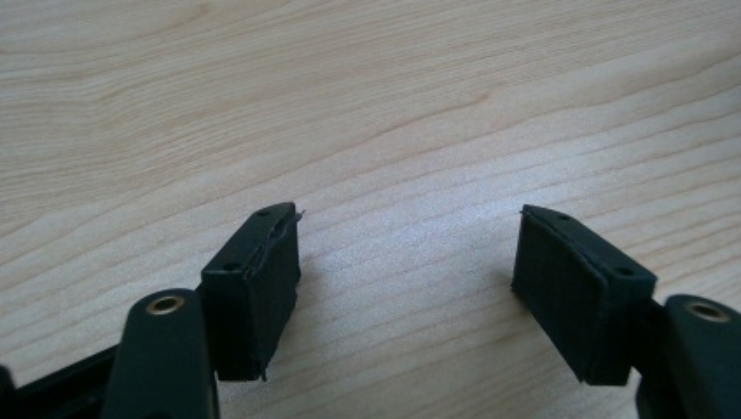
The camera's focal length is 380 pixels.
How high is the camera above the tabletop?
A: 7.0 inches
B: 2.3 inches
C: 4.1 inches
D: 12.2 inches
C
